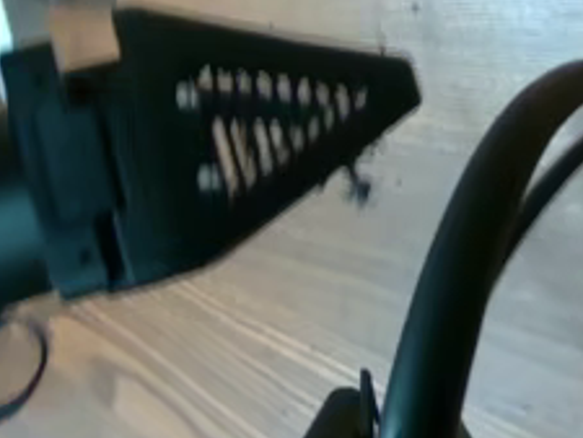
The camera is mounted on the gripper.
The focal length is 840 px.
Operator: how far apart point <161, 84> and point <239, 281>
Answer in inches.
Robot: 14.7 inches
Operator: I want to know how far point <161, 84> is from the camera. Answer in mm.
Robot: 202 millimeters
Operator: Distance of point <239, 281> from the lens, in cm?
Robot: 56.7 centimeters
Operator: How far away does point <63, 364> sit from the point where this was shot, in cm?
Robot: 81.0 centimeters
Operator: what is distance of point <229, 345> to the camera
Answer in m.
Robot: 0.586 meters
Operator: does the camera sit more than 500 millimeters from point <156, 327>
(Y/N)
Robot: Y
